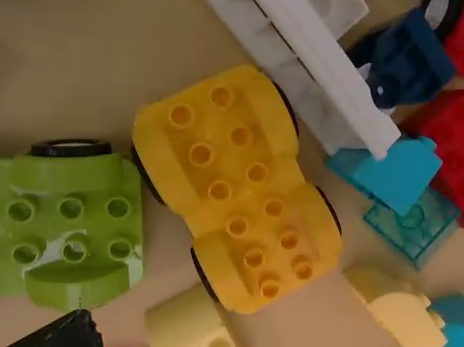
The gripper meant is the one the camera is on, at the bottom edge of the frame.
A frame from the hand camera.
Prompt: If I wanted my jaws lined up with the tan tray at pixel (83, 55), how far would I slide sideways?
[1] left by 79 mm
[2] right by 79 mm
Response: 1

Prompt: Robot, how far forward along the gripper's axis is the tan tray at pixel (83, 55) from your fingertips?
[1] 61 mm
[2] 91 mm
Response: 2

